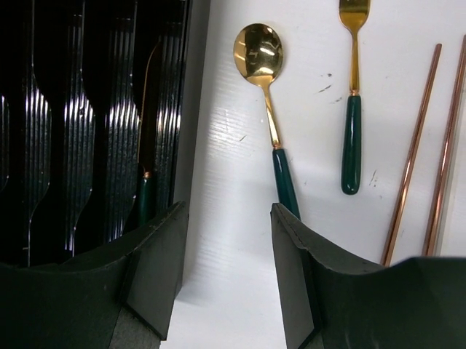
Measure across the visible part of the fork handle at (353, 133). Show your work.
Actual size ≈ 8.1 cm
Endpoints: (349, 194), (356, 95)
Apparent size = √((356 - 349)² + (194 - 95)²) = 99 px
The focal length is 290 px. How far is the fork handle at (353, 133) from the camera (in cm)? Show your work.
Depth = focal length × actual size / apparent size = 290 × 8.1 / 99 = 23.7 cm
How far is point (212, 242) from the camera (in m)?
0.27
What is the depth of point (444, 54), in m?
0.22
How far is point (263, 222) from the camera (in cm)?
25.7
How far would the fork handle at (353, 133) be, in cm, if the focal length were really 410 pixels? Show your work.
Depth = focal length × actual size / apparent size = 410 × 8.1 / 99 = 33.5 cm
